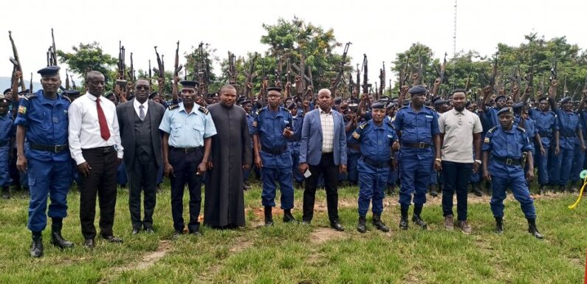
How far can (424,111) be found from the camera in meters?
5.63

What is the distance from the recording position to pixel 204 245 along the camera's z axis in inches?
185

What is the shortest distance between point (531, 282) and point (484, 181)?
17.5 ft

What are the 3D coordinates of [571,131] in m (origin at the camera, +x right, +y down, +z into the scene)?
(6.18, -0.23, 8.87)

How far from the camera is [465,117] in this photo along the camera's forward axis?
5.76m

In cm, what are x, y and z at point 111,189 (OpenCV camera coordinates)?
(-216, 57, 475)

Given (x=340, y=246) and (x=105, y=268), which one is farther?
(x=340, y=246)

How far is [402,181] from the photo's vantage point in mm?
5742

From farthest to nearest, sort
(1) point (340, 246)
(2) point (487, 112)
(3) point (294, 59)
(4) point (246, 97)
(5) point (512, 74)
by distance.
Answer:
(3) point (294, 59) → (5) point (512, 74) → (4) point (246, 97) → (2) point (487, 112) → (1) point (340, 246)

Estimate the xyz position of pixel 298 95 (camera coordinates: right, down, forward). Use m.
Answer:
(0.13, -1.20, 10.32)

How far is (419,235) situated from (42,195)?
4.44m

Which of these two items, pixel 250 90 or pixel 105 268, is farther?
pixel 250 90

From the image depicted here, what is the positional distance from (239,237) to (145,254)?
1.19 meters

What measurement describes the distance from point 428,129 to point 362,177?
1169 millimetres

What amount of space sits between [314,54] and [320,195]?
1596 centimetres

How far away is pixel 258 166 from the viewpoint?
5.66m

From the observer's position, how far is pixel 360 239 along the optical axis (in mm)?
5188

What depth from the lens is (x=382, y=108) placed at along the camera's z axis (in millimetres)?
5539

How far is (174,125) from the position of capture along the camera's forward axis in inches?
198

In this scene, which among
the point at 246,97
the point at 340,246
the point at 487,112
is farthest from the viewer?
the point at 246,97

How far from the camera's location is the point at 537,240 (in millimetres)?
5168

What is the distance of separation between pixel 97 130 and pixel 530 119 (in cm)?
816

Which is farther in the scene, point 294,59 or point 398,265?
point 294,59
